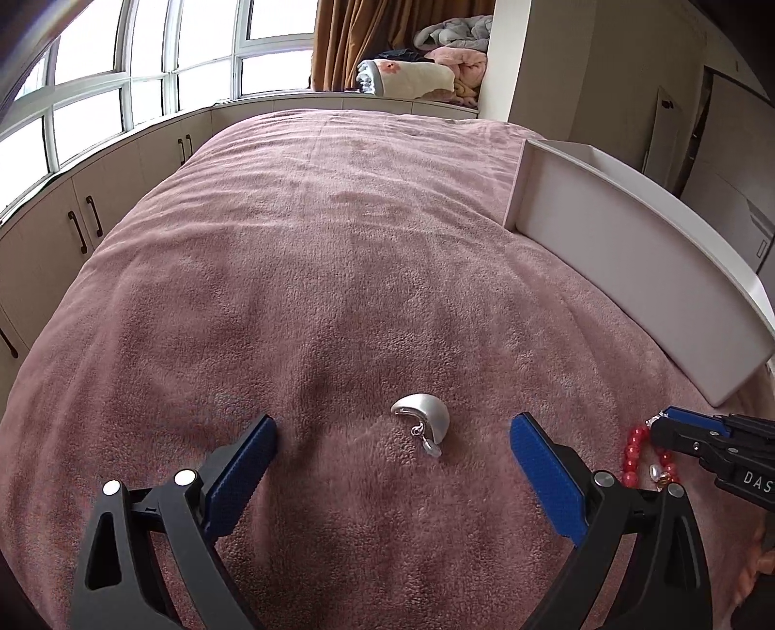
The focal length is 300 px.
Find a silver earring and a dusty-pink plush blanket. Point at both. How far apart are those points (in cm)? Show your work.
Silver earring: pixel (426, 407), depth ≈ 11.9 cm
Dusty-pink plush blanket: pixel (324, 267), depth ≈ 17.0 cm
Difference across the image ≈ 8.8 cm
Depth difference = 17.0 - 11.9 = 5.1 cm
Straight-line distance = √(difference across the image² + depth difference²) = √(8.8² + 5.1²) = 10.2 cm
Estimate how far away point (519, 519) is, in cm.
9.6
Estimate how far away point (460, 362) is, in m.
0.144
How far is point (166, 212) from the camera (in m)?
0.201
